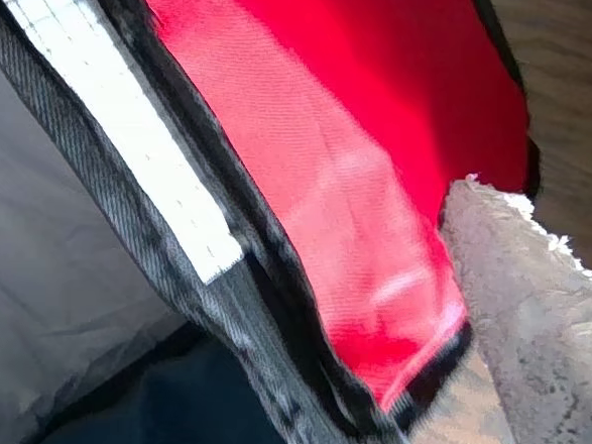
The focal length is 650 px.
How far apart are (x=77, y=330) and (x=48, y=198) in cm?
7.2

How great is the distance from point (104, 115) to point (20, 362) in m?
0.237

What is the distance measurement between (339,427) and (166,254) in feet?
0.208

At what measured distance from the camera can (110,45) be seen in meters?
0.137

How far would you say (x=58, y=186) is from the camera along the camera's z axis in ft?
0.977

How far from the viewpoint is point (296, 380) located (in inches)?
6.34

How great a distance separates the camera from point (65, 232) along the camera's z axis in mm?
305

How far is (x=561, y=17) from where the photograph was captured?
0.294 m

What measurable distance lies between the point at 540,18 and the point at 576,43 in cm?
1.9

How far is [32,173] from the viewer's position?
29.5 cm

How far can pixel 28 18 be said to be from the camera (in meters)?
0.127

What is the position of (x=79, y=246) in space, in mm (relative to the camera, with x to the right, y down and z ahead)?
(-107, 12, 308)

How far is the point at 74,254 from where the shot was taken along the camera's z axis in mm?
309

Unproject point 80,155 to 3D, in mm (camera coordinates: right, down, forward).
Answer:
(-47, -15, 137)

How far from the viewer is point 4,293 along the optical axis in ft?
1.026

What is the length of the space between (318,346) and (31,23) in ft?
0.327

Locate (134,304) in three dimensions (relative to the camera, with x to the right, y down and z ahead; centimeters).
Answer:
(-8.1, 4.1, 31.7)
